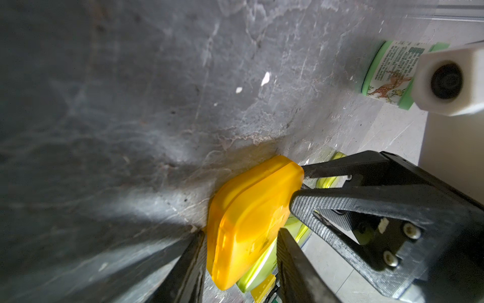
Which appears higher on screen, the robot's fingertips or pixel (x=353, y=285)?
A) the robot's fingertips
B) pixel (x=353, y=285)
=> A)
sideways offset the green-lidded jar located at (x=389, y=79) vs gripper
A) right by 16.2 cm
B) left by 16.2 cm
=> A)
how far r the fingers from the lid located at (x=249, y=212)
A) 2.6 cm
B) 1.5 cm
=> A)
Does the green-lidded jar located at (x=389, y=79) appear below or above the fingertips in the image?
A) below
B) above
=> B)
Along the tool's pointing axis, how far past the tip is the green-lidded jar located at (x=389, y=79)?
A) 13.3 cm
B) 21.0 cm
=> A)
